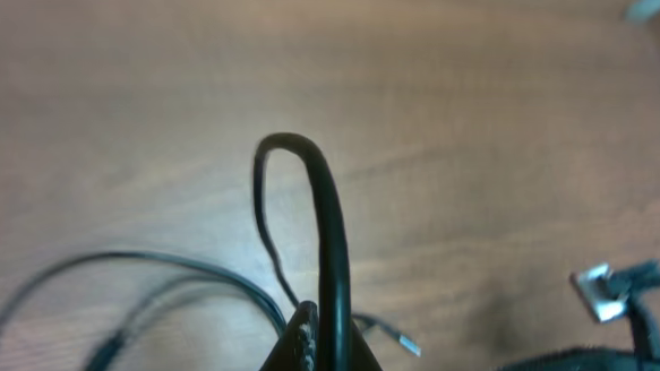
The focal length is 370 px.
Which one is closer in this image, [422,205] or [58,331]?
[58,331]

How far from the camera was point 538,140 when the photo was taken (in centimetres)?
54.2

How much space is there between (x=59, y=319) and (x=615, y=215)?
0.692 metres

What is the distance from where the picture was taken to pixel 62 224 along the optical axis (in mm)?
313

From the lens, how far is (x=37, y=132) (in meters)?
0.330

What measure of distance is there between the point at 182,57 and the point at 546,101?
53.1cm

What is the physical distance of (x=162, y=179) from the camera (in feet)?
1.154

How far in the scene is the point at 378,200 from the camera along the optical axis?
42.1cm

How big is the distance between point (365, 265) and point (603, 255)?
36.5 centimetres

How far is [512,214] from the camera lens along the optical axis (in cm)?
47.8

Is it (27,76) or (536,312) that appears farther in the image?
(536,312)

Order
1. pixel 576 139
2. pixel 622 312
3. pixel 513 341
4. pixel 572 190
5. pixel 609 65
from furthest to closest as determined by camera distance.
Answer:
1. pixel 609 65
2. pixel 576 139
3. pixel 572 190
4. pixel 513 341
5. pixel 622 312

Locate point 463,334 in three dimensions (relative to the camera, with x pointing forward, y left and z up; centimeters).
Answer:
(39.9, -14.6, -16.3)

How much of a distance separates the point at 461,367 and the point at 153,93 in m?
0.432

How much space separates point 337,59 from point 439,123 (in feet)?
0.519

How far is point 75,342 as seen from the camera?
0.288m

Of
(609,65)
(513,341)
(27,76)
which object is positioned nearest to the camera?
(27,76)

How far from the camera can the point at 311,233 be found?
38.2 cm

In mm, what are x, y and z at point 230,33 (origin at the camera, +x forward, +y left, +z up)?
(433, 117, 179)

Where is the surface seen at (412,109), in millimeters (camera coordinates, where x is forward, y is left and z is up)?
(483, -108, 100)

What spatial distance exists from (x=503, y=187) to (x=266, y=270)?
33.1cm

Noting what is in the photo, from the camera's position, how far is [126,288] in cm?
31.2

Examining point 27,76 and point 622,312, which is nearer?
point 622,312
